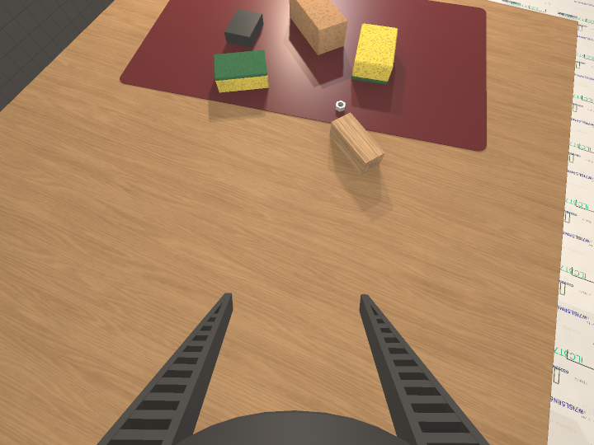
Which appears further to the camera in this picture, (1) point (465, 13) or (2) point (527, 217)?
(1) point (465, 13)

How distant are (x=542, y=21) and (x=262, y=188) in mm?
702

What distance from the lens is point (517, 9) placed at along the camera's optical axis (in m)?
0.61

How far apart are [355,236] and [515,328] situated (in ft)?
0.79

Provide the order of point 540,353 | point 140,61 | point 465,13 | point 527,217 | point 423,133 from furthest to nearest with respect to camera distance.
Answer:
point 465,13 > point 140,61 > point 423,133 > point 527,217 > point 540,353

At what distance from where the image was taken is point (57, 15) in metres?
0.58

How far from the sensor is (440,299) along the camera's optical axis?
0.39 m

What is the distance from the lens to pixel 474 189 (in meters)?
0.45

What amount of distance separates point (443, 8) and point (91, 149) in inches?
30.04

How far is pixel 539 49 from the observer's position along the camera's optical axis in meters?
0.56

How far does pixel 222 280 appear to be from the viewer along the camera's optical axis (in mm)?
396

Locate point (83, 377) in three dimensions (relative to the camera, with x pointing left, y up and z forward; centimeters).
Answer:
(26.9, -19.5, 35.2)

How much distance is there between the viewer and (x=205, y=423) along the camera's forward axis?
33.4 centimetres

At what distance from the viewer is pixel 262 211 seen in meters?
0.43

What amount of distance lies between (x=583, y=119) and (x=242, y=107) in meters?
1.62

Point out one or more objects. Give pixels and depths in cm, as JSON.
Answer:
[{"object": "block", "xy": [355, 143], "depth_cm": 43.9}, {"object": "sponge", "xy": [241, 71], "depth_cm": 49.7}, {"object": "box", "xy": [319, 24], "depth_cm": 51.7}, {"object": "nut", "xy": [339, 107], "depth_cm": 49.7}]

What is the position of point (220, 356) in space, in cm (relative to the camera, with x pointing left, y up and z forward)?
(9.8, -17.3, 36.0)

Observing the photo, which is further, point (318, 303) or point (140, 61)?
point (140, 61)
